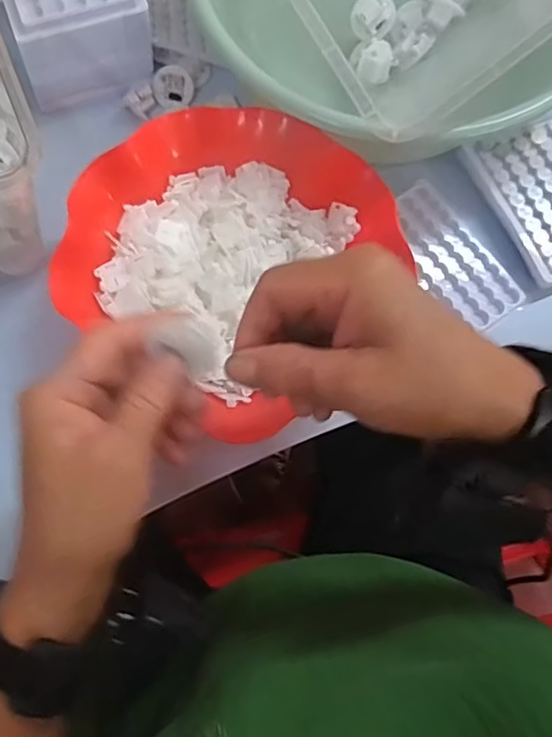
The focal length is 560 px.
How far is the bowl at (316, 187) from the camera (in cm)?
38.9
